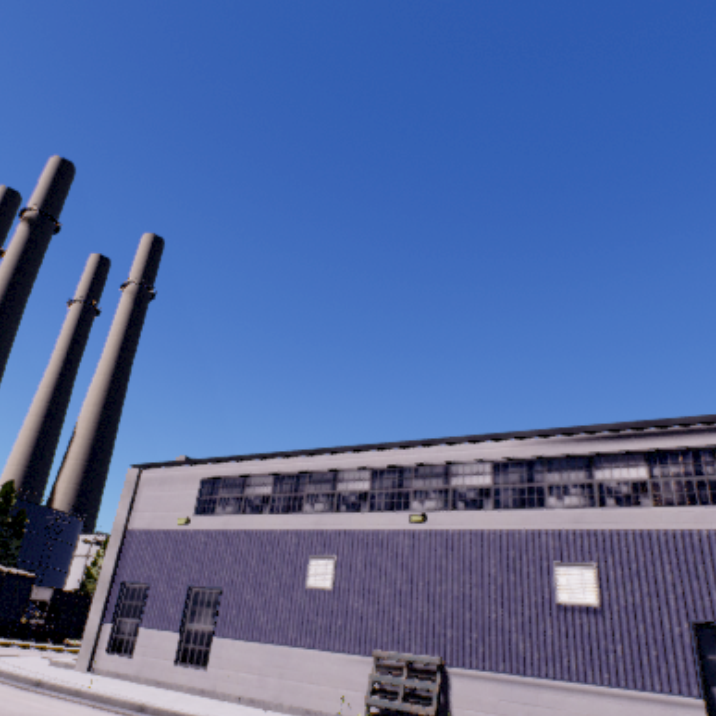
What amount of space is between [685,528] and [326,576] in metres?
9.67

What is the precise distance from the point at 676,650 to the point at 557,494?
4.19 metres

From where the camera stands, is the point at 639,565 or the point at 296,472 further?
the point at 296,472

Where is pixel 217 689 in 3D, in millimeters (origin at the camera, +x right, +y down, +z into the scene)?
(-4473, 10431, 18067)

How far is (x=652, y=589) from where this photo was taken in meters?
14.3

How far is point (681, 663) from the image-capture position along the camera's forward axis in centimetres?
1343

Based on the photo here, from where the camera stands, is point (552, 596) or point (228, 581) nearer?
point (552, 596)

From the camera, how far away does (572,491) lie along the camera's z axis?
16217 mm

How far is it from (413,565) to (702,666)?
688 cm

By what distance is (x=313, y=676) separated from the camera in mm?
16900

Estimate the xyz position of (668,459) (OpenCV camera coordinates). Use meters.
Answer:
(7.61, 2.59, 15.54)

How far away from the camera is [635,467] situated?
15798 mm

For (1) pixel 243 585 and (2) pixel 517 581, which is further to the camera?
(1) pixel 243 585

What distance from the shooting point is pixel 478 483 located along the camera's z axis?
688 inches

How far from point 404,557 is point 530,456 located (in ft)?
15.1

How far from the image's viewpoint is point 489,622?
15.5 m

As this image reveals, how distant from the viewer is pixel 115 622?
21.3 meters

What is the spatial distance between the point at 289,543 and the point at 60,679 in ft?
25.3

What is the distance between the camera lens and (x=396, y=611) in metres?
16.7

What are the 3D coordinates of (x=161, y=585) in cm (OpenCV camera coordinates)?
(-725, 840, 2095)

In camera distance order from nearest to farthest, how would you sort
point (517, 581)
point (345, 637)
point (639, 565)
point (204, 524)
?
point (639, 565) → point (517, 581) → point (345, 637) → point (204, 524)

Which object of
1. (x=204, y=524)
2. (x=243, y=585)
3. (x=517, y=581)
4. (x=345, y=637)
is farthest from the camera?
(x=204, y=524)

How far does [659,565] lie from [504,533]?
3600 mm
